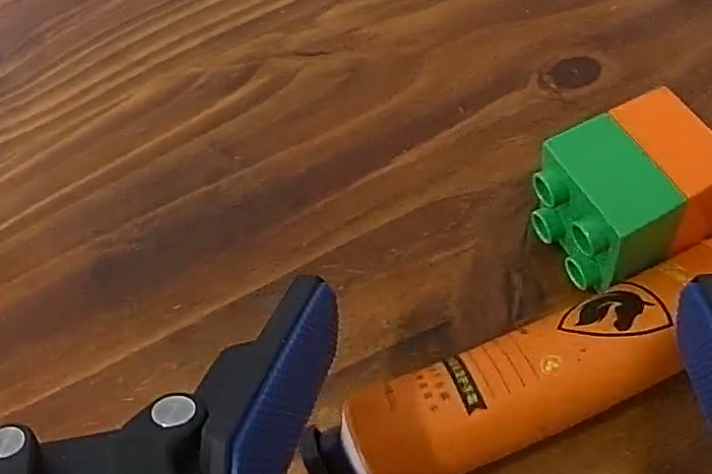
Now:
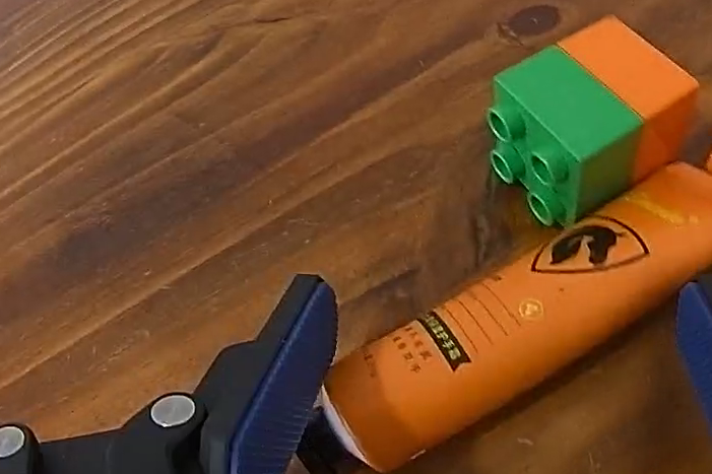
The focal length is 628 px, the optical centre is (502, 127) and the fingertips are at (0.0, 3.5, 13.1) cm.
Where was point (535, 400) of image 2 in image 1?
[555, 453]
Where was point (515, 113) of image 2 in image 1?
[560, 180]
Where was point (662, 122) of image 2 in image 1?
[705, 200]
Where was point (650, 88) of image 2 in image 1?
[696, 166]
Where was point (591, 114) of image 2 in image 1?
[636, 188]
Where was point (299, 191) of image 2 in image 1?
[335, 235]
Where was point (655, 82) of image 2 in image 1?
[702, 160]
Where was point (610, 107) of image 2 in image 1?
[656, 183]
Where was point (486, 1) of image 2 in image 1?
[527, 48]
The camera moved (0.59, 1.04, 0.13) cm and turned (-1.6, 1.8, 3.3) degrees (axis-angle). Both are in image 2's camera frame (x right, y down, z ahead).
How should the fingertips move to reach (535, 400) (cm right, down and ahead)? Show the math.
Match in image 1: (555, 453)
Lens distortion: too large to triangulate
Depth by eye ≈ 12.5 cm
Right of the camera ≈ 0.7 cm
Down from the camera ≈ 5.8 cm
From the fingertips = (right, down, depth) − fingertips = (0.7, 5.8, 12.5) − (0.0, 3.5, 13.1) = (0.7, 2.3, -0.6) cm
Between the fingers? no
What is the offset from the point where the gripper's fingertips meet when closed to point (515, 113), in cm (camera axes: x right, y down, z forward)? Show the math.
Match in image 1: (560, 180)
Lens distortion: small
With the camera's turn undone = (560, 180) rotated by (1.6, -1.8, -3.3) degrees = (543, 159)
Shift in y = 159 − 113 = 46 px
Pixels from centre = 159 − 127 = 32 px
Depth = (focal length × move down − pixels from centre × move ahead) ÷ shift = (628 × 1.04 − 32 × 0.13) ÷ 46 = (653.12 − 4.16) ÷ 46 = 648.96 ÷ 46 = 14.1 cm
Right of the camera = (x − centre x) × depth ÷ focal length = (515 − 502) × 14.1 ÷ 628 = 0.3 cm
Down from the camera = (y − centre y) × depth ÷ focal length = (113 − 127) × 14.1 ÷ 628 = -0.3 cm
From the fingertips = (right, down, depth) − fingertips = (0.3, -0.3, 14.1) − (0.0, 3.5, 13.1) = (0.3, -3.8, 1.0) cm
Between the fingers? no
